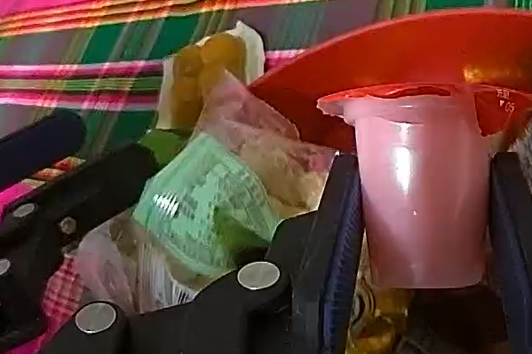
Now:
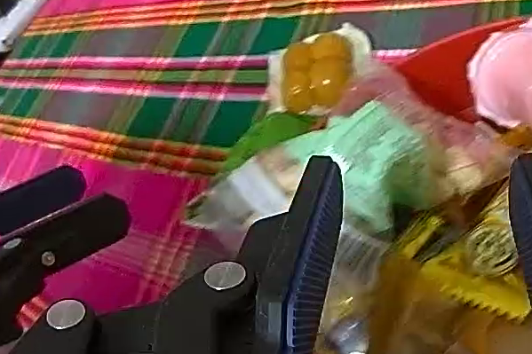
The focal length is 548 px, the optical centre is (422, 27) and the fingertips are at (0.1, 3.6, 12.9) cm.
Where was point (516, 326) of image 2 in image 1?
out of view
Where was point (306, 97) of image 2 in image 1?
[195, 106]
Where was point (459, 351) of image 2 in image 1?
out of view
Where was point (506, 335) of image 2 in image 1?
out of view
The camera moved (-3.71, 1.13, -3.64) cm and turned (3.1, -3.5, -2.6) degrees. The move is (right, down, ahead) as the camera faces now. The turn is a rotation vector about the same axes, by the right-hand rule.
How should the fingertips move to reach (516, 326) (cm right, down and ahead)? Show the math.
In image 1: out of view, so can't triangulate
Estimated depth ≈ 13.5 cm
Right of the camera ≈ 2.6 cm
Down from the camera ≈ 8.3 cm
Offset = (right, down, depth) - fingertips = (2.6, 8.3, 13.5) - (0.1, 3.6, 12.9) = (2.5, 4.7, 0.6) cm
Between the fingers? no
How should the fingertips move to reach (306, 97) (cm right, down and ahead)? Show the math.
In image 1: (195, 106)
Lens distortion: too large to triangulate
Estimated depth ≈ 29.8 cm
Right of the camera = (x - centre x) · depth / focal length = (306 - 422) · 29.8 / 548 = -6.3 cm
Down from the camera = (y - centre y) · depth / focal length = (97 - 27) · 29.8 / 548 = 3.8 cm
Offset = (right, down, depth) - fingertips = (-6.3, 3.8, 29.8) - (0.1, 3.6, 12.9) = (-6.4, 0.2, 16.9) cm
Between the fingers? no
